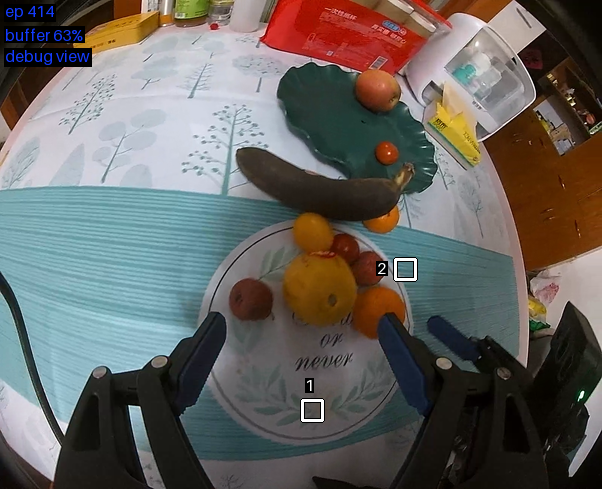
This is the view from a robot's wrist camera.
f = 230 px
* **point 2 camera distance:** 237 millimeters
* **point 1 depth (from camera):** 165 millimeters
